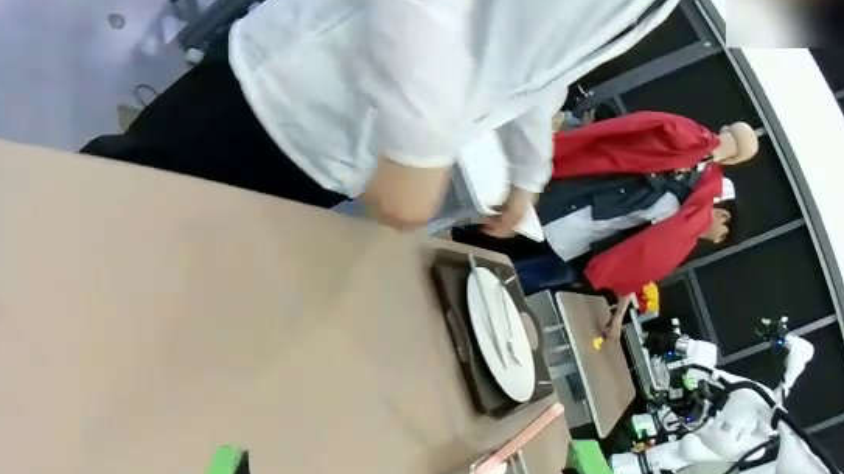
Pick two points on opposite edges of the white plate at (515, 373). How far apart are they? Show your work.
True span ~ 25.1 cm
Edges: (476, 268), (525, 401)
Span in pixels = sqrt((525 - 476)**2 + (401 - 268)**2) = 142 px
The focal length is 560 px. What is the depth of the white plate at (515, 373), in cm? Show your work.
Depth = focal length * true span / span in pixels = 560 * 25.1 / 142 = 99.0 cm
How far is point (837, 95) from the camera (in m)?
3.281
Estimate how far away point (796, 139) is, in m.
3.433
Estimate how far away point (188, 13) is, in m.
1.912
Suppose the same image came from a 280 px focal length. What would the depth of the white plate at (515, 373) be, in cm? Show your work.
Depth = focal length * true span / span in pixels = 280 * 25.1 / 142 = 49.5 cm
